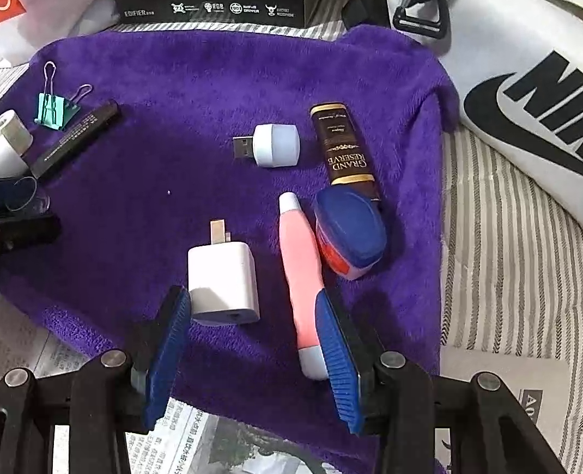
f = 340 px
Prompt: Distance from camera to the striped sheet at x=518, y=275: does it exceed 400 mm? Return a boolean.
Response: false

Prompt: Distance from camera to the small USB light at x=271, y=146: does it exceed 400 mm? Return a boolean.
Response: false

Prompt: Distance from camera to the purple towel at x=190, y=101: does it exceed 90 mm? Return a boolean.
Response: true

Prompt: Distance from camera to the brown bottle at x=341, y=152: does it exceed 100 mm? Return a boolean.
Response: true

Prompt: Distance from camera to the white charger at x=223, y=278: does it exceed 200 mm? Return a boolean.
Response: false

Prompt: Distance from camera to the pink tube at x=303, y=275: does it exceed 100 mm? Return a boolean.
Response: true

